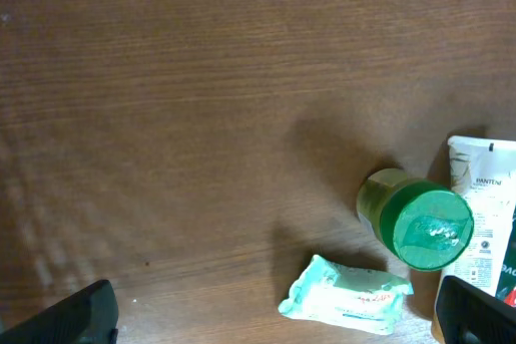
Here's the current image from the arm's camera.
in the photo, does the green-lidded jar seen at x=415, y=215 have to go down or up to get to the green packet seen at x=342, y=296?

Down

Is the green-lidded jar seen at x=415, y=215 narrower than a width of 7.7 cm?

Yes

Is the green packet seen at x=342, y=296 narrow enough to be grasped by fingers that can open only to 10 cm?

Yes

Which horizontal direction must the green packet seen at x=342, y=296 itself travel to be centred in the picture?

Left

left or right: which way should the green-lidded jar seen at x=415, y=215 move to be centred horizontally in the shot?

Left

